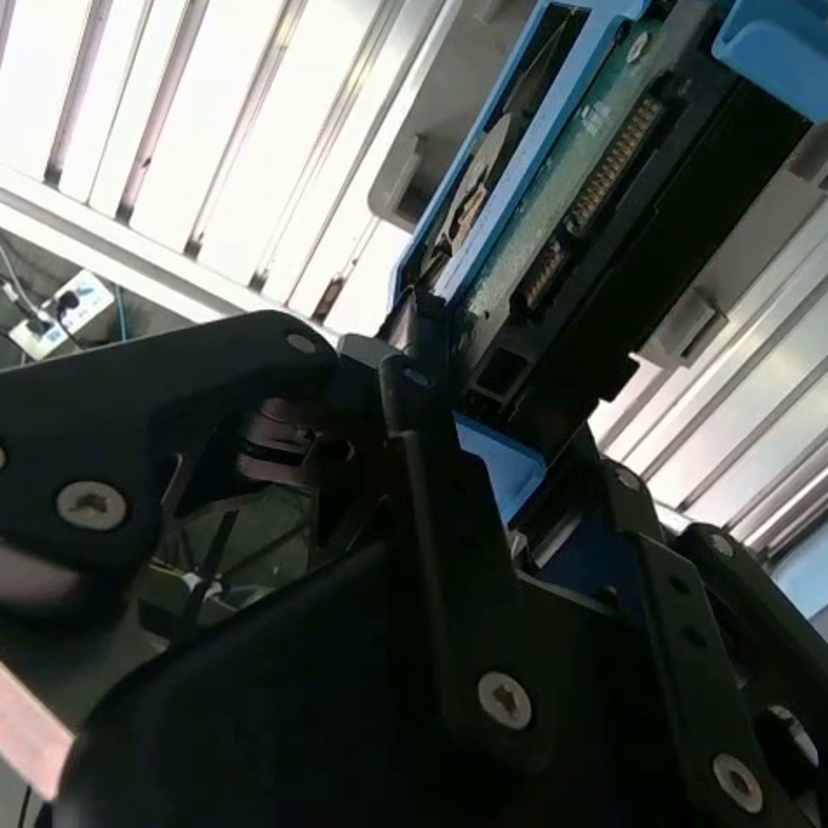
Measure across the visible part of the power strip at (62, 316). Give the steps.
Physical size: about 7.7 cm
Endpoints: (49, 300), (77, 333)
Apparent size = sqrt((77 - 49)^2 + (333 - 300)^2) = 43 px
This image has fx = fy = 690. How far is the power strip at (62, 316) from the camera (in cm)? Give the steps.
Depth = focal length * physical size / apparent size = 690 * 7.7 / 43 = 123.6 cm
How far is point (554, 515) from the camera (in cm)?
13.1
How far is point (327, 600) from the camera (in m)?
0.075
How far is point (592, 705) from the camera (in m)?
0.078
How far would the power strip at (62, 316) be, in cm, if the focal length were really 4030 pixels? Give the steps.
Depth = focal length * physical size / apparent size = 4030 * 7.7 / 43 = 721.7 cm
